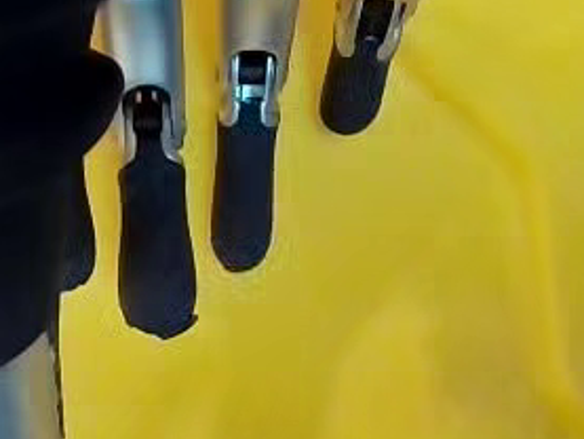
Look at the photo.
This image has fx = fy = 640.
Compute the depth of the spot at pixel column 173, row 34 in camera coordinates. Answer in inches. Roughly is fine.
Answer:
5 inches.
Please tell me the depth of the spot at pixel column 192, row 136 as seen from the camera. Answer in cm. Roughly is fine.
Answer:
14 centimetres.
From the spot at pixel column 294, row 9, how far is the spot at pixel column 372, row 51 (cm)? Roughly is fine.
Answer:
2 centimetres.
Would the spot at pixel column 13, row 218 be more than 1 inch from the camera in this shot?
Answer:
Yes.
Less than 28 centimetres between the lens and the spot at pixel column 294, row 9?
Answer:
Yes.
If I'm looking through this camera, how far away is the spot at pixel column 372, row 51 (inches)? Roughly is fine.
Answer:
6 inches.
